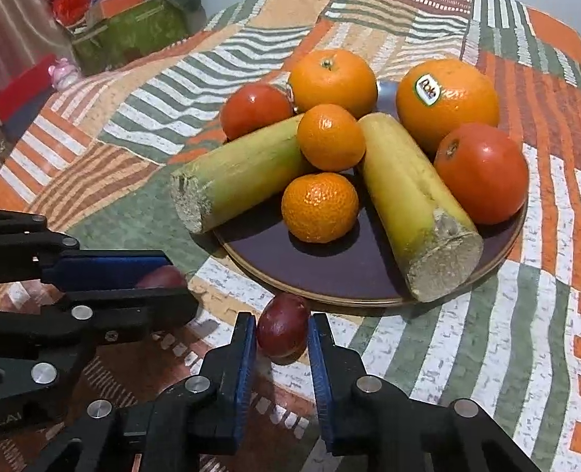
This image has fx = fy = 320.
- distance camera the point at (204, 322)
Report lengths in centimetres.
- Close to 14.0 centimetres.
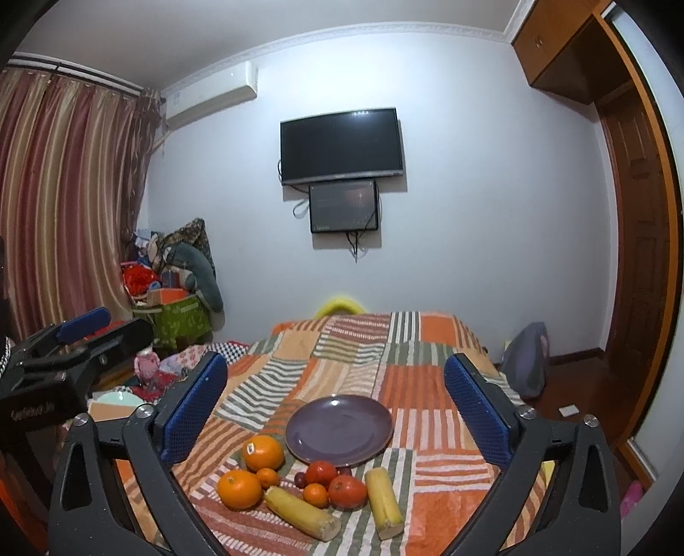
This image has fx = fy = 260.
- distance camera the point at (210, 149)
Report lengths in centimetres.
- Close to 164.7 centimetres.
